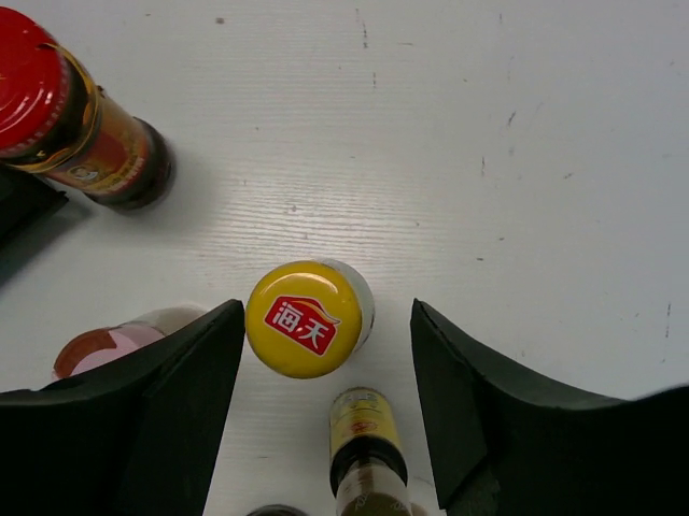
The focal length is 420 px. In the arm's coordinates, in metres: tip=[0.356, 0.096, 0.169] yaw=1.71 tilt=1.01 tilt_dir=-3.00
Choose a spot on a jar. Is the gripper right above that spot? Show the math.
Jar: at (66, 133)
Going straight down, the gripper lands at: (326, 311)
Offset right in the image ≈ -0.124 m
Offset up in the image ≈ 0.081 m
Image right, in the arm's axes = (cos(yaw), sin(yaw)) = (cos(1.71), sin(1.71)) = (-0.139, 0.990)
Image up, in the arm's axes = (-sin(yaw), cos(yaw)) = (-0.990, -0.139)
Move = offset right × image right + offset up × image up = -0.124 × (-0.139, 0.990) + 0.081 × (-0.990, -0.139) = (-0.063, -0.134) m
Target = tip + move = (0.356, 0.096) + (-0.063, -0.134) = (0.293, -0.038) m
Length of the move = √((-0.063)² + (-0.134)²) = 0.148 m
Lined up (within 0.02 m)? 0.148 ≥ 0.02, so no
